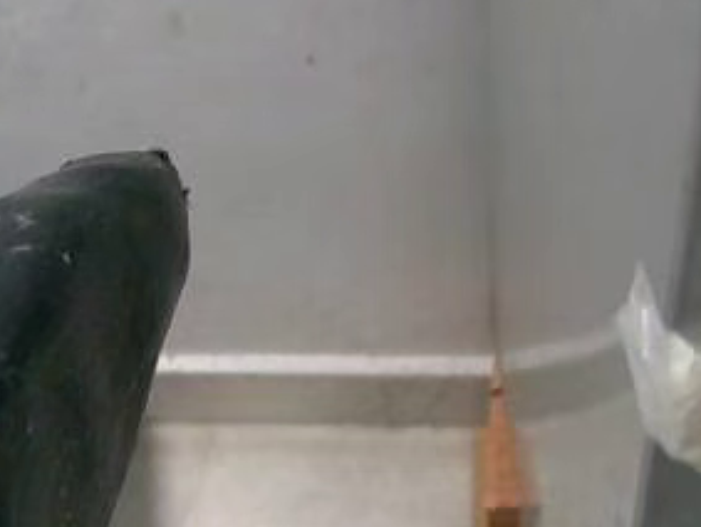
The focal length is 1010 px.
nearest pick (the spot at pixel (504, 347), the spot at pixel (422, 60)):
The spot at pixel (422, 60)
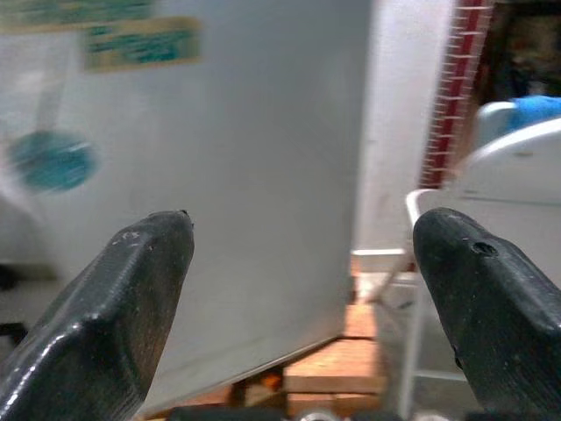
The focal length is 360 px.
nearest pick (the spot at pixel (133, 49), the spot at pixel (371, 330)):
The spot at pixel (133, 49)
